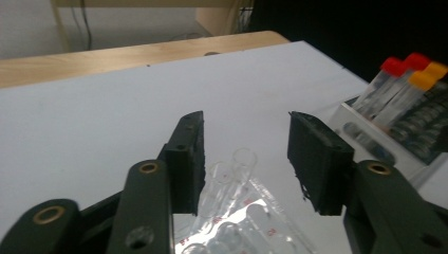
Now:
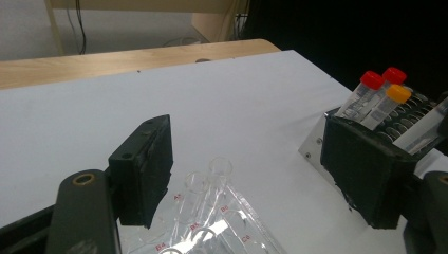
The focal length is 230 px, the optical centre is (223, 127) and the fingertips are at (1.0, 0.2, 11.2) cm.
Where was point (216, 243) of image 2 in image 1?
[237, 237]
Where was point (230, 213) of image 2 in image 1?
[253, 206]
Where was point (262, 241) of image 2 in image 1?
[288, 235]
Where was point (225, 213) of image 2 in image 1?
[248, 206]
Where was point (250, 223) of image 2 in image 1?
[275, 217]
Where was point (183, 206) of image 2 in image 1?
[206, 198]
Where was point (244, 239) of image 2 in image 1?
[270, 233]
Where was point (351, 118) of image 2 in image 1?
[369, 107]
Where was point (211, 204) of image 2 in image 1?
[231, 197]
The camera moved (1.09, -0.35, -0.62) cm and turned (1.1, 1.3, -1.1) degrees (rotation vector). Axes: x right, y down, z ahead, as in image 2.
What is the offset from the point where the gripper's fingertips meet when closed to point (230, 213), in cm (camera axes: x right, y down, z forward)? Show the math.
Same point in image 1: (253, 206)
Lens distortion: small
Without the rotation = (253, 206) rotated by (-1.1, -1.3, 1.1) degrees = (246, 211)
Shift in x = 246 − 230 = 16 px
Pixels from centre = 246 − 223 = 23 px
Depth = (focal length × move right − pixels from centre × move ahead) / shift = (230 × 1.09 − 23 × (-0.62)) / 16 = (250.7 − (-14.26)) / 16 = 264.96 / 16 = 16.6 cm
Right of the camera = (x − centre x) × depth / focal length = (230 − 223) × 16.6 / 230 = 0.5 cm
Down from the camera = (y − centre y) × depth / focal length = (213 − 127) × 16.6 / 230 = 6.2 cm
Offset = (right, down, depth) − fingertips = (0.5, 6.2, 16.6) − (1.0, 0.2, 11.2) = (-0.5, 6.0, 5.4) cm
Would the fingertips close on that exact spot? no
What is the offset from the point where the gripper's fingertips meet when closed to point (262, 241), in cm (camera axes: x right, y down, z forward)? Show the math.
Same point in image 1: (288, 235)
Lens distortion: small
Without the rotation = (288, 235) rotated by (-1.1, -1.3, 1.1) degrees = (281, 241)
Shift in x = 281 − 262 = 19 px
Pixels from centre = 281 − 223 = 58 px
Depth = (focal length × move right − pixels from centre × move ahead) / shift = (230 × 1.09 − 58 × (-0.62)) / 19 = (250.7 − (-35.96)) / 19 = 286.66 / 19 = 15.1 cm
Right of the camera = (x − centre x) × depth / focal length = (262 − 223) × 15.1 / 230 = 2.6 cm
Down from the camera = (y − centre y) × depth / focal length = (241 − 127) × 15.1 / 230 = 7.5 cm
Offset = (right, down, depth) − fingertips = (2.6, 7.5, 15.1) − (1.0, 0.2, 11.2) = (1.6, 7.3, 3.9) cm
Would the fingertips close on that exact spot? no
